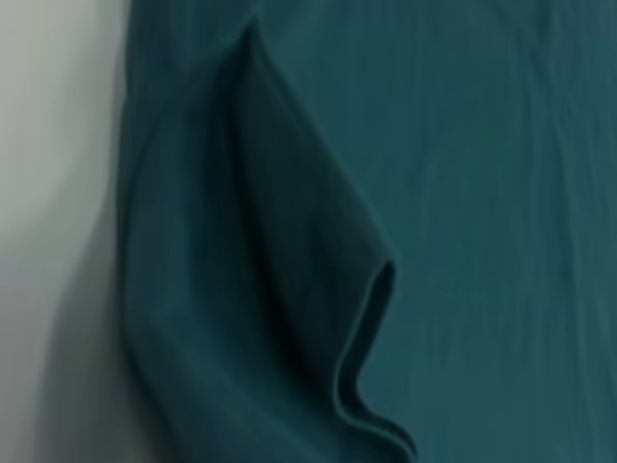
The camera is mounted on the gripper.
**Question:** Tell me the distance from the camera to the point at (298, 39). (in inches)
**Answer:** 12.7 inches

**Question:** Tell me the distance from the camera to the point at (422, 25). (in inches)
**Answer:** 16.2 inches

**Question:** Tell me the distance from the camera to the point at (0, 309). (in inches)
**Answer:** 7.9 inches

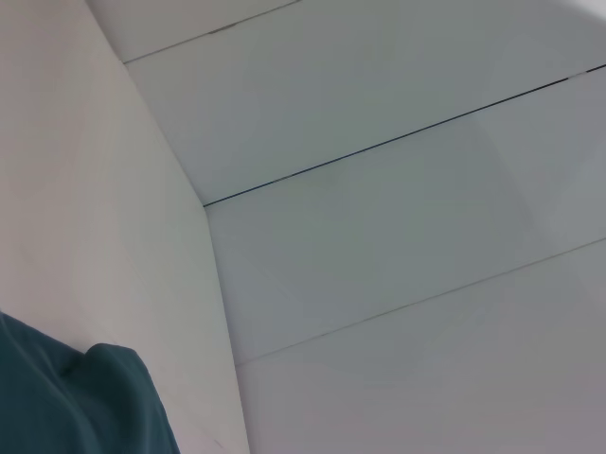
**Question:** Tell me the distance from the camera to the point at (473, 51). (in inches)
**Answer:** 43.6 inches

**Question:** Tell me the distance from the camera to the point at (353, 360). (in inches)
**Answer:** 38.9 inches

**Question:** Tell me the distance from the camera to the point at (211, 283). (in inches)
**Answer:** 42.1 inches

